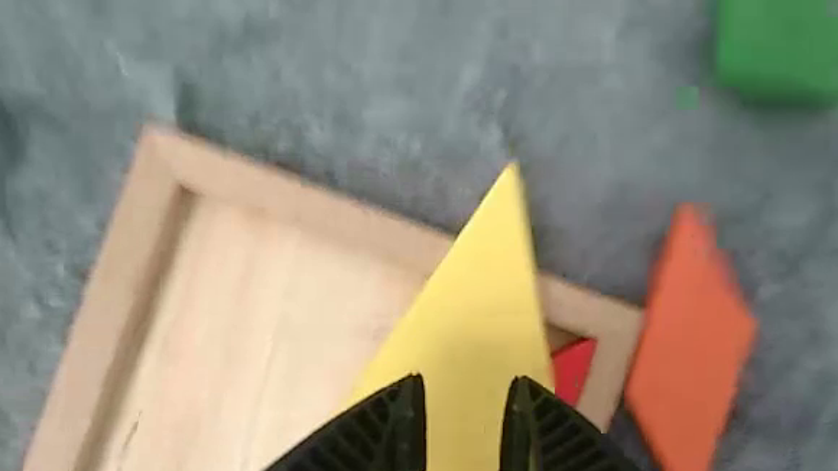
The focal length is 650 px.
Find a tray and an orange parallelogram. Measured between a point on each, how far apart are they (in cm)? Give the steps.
Tray: at (132, 250), depth ~ 14.2 cm
Orange parallelogram: at (691, 353), depth ~ 16.2 cm
Difference across the image ~ 13.0 cm
Depth difference = 16.2 - 14.2 = 2.0 cm
Distance = sqrt(difference across the image**2 + depth difference**2) = sqrt(13.0**2 + 2.0**2) = 13.2 cm
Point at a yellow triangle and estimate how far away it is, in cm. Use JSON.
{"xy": [468, 311], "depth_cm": 15.3}
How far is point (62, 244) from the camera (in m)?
0.148
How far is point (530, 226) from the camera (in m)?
0.161
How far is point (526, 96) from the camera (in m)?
0.158
